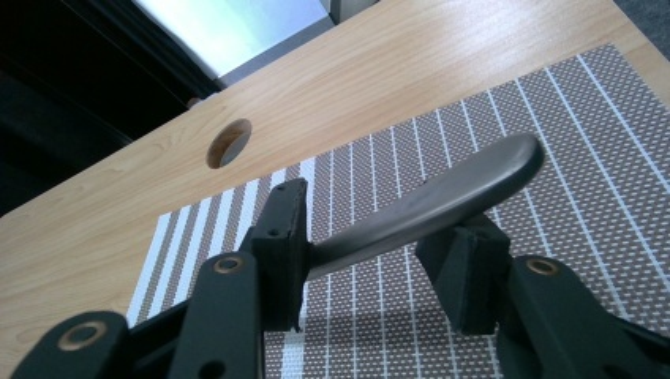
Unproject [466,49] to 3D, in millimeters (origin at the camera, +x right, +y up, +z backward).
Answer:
(74, 77, -190)

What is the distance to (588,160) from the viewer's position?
12.7 centimetres

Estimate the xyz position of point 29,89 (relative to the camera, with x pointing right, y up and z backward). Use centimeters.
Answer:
(-110.2, 36.0, -123.2)

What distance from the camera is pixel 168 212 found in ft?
0.90

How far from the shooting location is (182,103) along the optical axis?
132.7 centimetres

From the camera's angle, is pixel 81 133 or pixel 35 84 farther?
pixel 81 133

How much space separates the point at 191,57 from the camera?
1788mm

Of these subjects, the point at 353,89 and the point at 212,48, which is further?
the point at 212,48

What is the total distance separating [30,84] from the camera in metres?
1.21

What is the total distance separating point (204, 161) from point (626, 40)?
27.4cm

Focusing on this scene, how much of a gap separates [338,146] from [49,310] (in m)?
0.30

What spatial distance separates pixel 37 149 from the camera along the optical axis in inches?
49.52

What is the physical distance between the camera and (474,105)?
16.8 centimetres

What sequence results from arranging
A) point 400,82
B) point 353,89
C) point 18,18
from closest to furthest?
point 400,82
point 353,89
point 18,18

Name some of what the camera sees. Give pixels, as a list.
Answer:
- grey handle [474,179]

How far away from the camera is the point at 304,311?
15.8 cm

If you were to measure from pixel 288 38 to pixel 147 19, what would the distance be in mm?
664

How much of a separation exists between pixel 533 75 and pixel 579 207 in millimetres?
71
